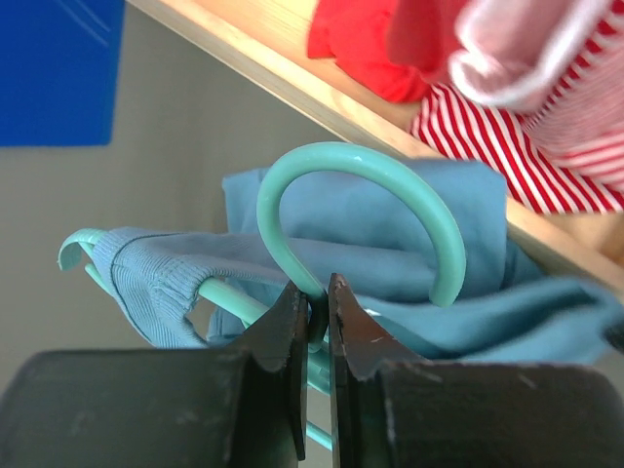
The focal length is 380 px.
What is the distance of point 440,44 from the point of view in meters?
0.21

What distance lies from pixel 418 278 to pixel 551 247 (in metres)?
0.10

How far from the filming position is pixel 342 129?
336mm

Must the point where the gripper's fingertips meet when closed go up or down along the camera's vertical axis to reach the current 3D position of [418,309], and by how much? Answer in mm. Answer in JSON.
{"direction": "down", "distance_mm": 36}

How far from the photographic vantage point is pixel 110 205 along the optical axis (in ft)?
1.22

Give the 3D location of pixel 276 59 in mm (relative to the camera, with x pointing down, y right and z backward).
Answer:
(-147, -34, -320)

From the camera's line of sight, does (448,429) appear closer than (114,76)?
Yes

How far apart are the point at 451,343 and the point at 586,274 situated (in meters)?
0.11

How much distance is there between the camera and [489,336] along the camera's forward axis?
0.943 ft

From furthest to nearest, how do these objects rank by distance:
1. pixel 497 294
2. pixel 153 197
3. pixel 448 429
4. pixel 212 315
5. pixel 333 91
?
pixel 153 197 > pixel 212 315 > pixel 333 91 > pixel 497 294 > pixel 448 429

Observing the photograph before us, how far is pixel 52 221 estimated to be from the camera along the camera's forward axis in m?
0.38

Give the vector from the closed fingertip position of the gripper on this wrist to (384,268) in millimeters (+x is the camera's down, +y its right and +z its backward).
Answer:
(6, 49, -133)

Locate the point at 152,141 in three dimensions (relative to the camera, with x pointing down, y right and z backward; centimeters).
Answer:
(-9.2, -16.3, -37.6)

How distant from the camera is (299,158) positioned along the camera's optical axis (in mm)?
89

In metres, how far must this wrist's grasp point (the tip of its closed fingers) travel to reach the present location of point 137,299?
0.07

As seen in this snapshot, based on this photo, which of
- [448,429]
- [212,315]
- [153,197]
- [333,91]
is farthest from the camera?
[153,197]

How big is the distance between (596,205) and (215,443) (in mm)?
358

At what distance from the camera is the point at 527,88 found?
10.8 centimetres

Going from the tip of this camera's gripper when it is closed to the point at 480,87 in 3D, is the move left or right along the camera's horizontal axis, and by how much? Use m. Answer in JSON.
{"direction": "right", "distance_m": 0.050}

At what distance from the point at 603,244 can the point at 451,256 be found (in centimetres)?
30.9

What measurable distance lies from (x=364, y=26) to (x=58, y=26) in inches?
12.98

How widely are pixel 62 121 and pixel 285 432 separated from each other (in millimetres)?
439

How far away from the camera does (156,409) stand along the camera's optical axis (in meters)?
0.03

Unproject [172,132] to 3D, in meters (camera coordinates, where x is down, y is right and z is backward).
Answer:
(-0.102, -0.144, -0.376)

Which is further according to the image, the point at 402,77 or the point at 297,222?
the point at 402,77

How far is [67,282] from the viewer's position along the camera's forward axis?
36.5 cm

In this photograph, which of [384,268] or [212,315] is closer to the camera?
[384,268]
